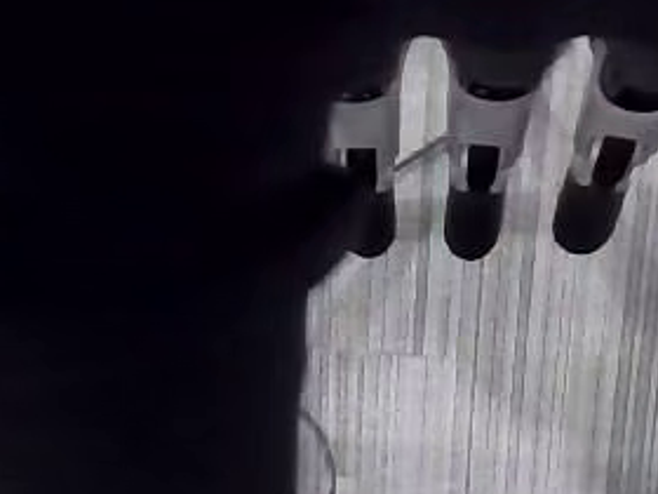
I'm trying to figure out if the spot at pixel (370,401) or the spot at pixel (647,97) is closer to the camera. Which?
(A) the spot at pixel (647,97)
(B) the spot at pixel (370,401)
(A)
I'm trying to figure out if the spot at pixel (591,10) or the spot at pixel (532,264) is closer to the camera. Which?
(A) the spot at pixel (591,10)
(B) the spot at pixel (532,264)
(A)
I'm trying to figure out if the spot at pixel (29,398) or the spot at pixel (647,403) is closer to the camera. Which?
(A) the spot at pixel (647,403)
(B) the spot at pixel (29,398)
(B)
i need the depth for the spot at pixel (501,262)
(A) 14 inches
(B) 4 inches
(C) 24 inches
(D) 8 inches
(C)
